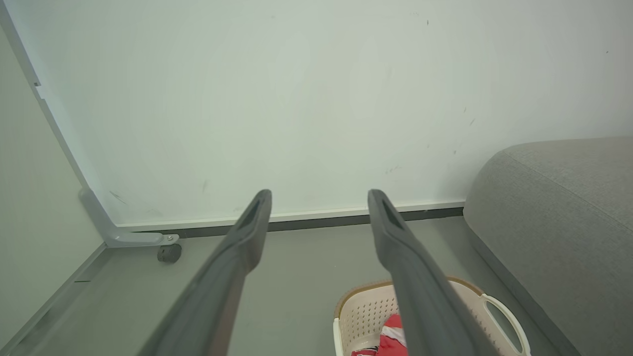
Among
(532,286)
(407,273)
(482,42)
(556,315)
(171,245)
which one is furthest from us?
(171,245)

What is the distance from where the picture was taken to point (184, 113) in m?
0.617

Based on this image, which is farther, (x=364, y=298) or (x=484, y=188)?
(x=484, y=188)

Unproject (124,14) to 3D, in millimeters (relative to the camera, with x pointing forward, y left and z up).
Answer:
(512, 417, 356)

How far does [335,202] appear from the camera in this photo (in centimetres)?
77.8

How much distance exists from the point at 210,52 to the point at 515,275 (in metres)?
0.859

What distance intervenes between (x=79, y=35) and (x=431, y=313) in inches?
31.75

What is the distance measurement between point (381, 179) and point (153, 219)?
73.0 centimetres

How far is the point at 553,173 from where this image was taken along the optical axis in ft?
1.529

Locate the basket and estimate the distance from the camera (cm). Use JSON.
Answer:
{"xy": [365, 310], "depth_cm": 47.9}

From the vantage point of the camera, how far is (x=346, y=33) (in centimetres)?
57.0

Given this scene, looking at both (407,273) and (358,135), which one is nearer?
(407,273)

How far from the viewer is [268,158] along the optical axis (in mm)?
692

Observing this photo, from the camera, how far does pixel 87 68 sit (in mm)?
550

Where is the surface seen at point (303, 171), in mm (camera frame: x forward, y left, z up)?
(719, 37, 20)

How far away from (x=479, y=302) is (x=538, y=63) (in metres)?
0.655

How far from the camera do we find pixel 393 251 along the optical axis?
8.3 cm

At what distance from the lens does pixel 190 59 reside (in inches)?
22.25
